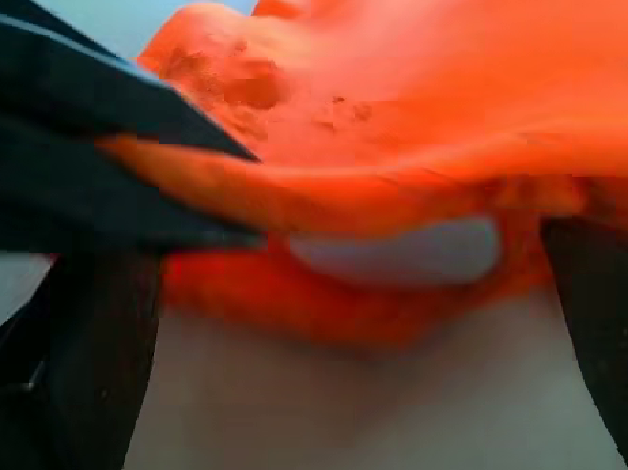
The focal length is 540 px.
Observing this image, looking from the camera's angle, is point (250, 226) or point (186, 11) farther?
point (186, 11)

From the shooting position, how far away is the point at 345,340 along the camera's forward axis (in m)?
0.104

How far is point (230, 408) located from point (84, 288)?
39 mm

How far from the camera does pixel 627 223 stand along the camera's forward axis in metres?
0.078

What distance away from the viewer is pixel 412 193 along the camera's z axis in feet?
0.212

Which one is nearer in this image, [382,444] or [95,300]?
[95,300]

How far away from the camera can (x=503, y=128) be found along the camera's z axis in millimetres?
77

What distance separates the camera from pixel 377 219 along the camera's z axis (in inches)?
2.52

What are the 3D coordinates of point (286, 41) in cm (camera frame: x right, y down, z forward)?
(-0.6, -4.4, 11.9)

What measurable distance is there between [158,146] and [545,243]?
0.067 metres

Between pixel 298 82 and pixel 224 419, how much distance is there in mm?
64

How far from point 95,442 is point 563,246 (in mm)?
73

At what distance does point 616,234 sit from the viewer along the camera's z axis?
0.252ft

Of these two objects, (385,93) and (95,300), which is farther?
(385,93)

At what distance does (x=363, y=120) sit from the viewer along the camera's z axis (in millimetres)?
86

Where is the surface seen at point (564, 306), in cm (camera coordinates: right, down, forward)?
(4.0, 1.1, 8.7)

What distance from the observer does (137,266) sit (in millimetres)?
74

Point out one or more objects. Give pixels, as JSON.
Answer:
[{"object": "white tube", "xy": [393, 251]}]
